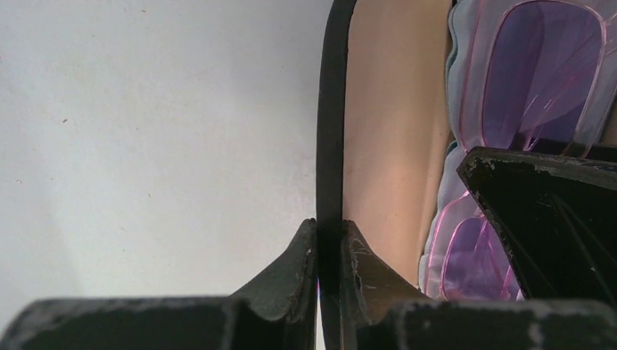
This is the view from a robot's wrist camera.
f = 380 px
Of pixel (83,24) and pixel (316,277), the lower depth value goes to pixel (316,277).
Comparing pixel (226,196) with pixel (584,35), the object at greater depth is pixel (226,196).
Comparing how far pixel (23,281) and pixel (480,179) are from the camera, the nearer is pixel (480,179).
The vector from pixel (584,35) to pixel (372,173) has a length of 3 inches.
